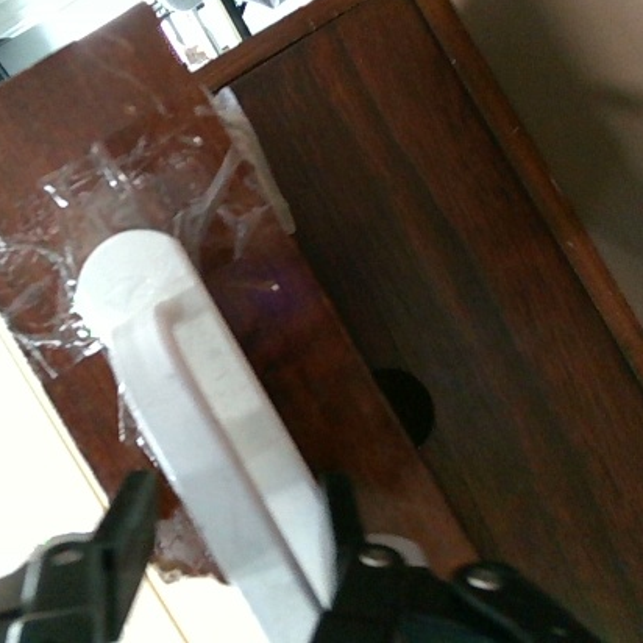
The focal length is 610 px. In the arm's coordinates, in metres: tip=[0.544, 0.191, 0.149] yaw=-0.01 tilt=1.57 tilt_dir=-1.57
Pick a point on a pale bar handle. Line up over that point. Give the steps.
Pale bar handle: at (214, 425)
Where the gripper would land: (228, 470)
Offset right in the picture ≈ -0.020 m
Offset up in the picture ≈ 0.022 m
Picture right, in the arm's axes = (cos(yaw), sin(yaw)) = (cos(-0.01), sin(-0.01)) = (1.000, -0.010)
Picture up, in the arm's axes = (-sin(yaw), cos(yaw)) = (0.010, 1.000)
Move = offset right × picture right + offset up × picture up = -0.020 × (1.000, -0.010) + 0.022 × (0.010, 1.000) = (-0.020, 0.022) m
New position = tip + move = (0.544, 0.191) + (-0.020, 0.022) = (0.524, 0.213) m
Length of the move = √((-0.020)² + 0.022²) = 0.030 m
Lined up before the move (within 0.02 m)? 0.030 ≥ 0.02, so no
